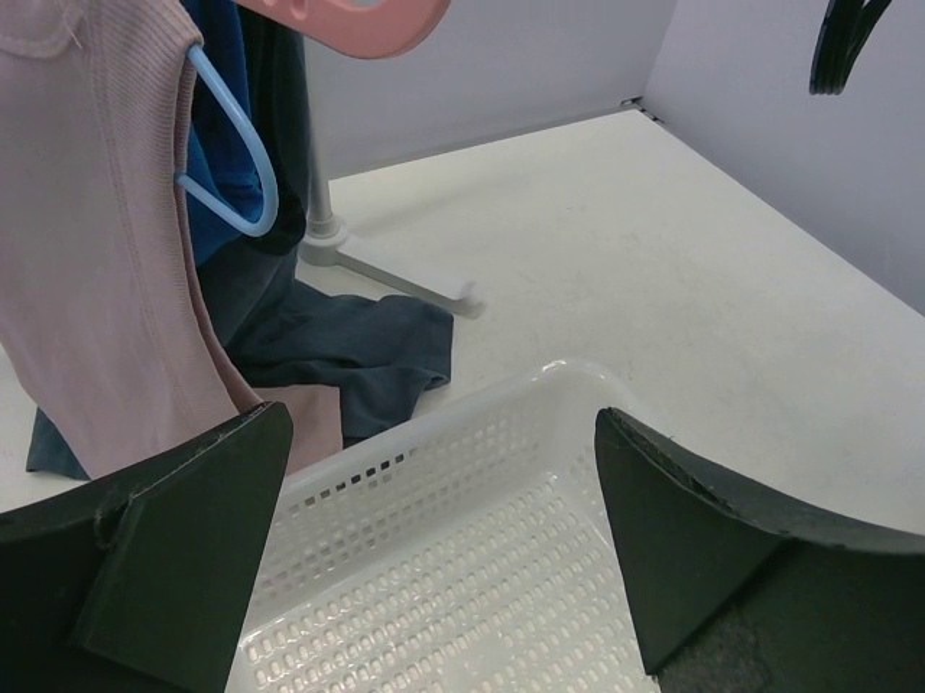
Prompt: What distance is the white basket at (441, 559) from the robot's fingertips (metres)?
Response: 0.304

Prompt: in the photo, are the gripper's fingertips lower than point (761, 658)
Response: no

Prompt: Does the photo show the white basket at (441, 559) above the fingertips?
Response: no

